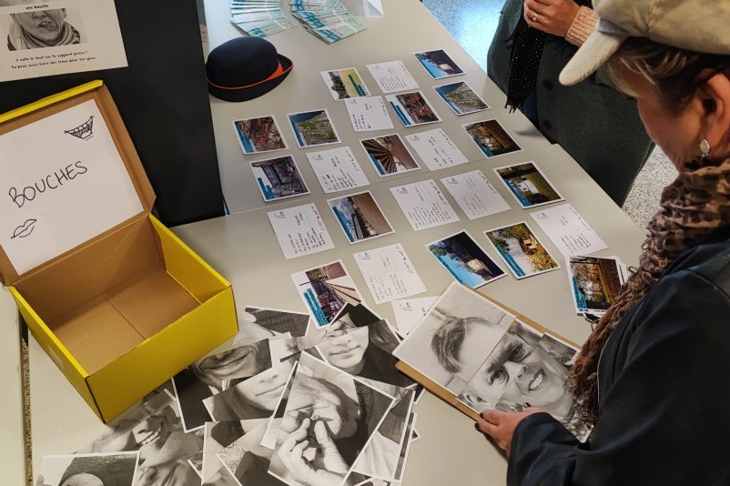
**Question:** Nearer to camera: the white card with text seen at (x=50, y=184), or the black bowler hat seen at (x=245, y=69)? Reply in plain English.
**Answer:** Of the white card with text seen at (x=50, y=184) and the black bowler hat seen at (x=245, y=69), the camera is closer to the white card with text.

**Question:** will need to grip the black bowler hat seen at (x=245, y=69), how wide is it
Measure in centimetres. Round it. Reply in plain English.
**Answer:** To fit around the black bowler hat seen at (x=245, y=69), the fingers should spread 24 cm.

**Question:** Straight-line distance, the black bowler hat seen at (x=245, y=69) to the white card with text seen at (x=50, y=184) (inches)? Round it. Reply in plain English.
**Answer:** The segment joining the black bowler hat seen at (x=245, y=69) and the white card with text seen at (x=50, y=184) has a length of 31 in.

